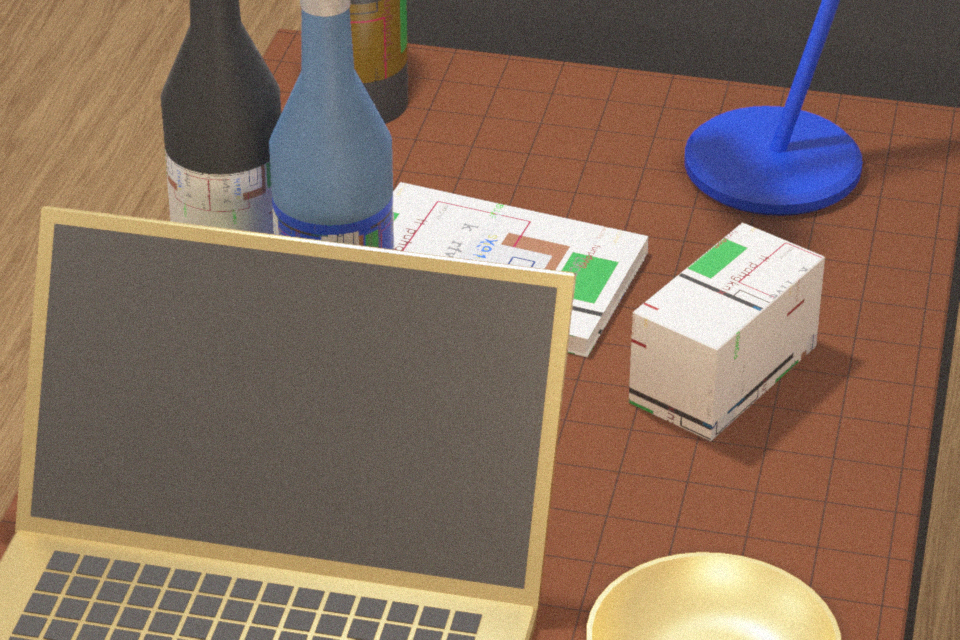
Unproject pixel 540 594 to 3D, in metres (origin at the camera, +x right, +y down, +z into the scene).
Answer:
(0.036, 0.162, 1.534)

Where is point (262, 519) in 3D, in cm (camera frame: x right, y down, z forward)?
(-13.0, 11.9, 155.3)

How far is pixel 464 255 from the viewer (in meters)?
1.809

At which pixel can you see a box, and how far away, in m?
(725, 330), 1.641 m

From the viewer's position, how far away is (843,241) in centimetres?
185.1

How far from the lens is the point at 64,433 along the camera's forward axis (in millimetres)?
1569

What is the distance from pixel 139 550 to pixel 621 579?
291 mm

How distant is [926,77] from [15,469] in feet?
3.904

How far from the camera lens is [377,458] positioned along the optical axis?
153.5cm

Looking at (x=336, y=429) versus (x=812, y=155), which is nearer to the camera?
(x=336, y=429)

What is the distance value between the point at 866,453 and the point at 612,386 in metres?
0.173

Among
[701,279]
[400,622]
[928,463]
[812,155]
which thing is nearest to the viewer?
[400,622]

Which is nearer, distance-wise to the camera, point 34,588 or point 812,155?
point 34,588

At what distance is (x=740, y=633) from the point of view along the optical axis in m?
1.523

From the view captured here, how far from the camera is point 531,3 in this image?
2.259 metres

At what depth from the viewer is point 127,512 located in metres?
1.568

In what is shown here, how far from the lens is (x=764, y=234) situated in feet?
5.665

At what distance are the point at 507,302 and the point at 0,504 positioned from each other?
146.6 centimetres
